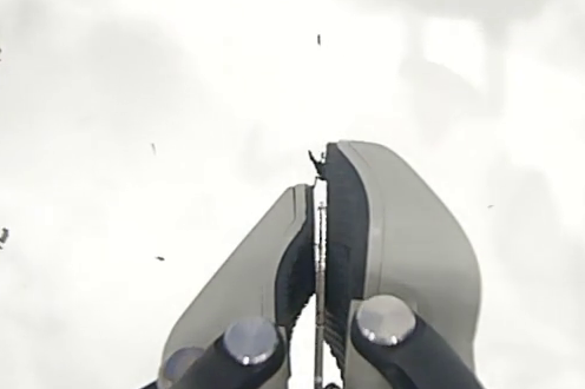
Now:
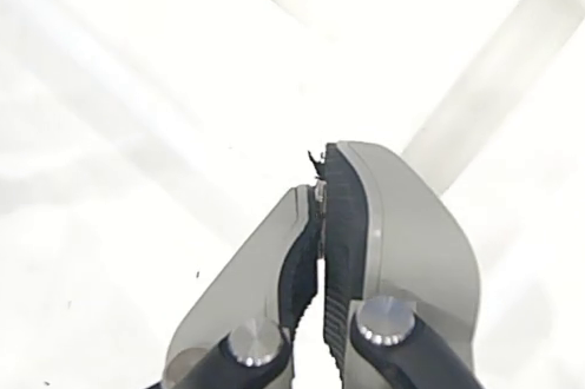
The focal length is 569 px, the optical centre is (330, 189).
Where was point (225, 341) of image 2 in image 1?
on the gripper
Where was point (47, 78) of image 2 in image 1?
out of view
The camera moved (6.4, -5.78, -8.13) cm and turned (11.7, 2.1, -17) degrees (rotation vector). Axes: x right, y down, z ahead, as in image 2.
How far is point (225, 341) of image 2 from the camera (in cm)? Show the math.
Match in image 1: it moves with the camera, so can't triangulate
Depth by eye ~ 8.5 cm
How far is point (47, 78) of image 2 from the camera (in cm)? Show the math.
Match in image 1: out of view, so can't triangulate
Depth by eye ~ 30.3 cm
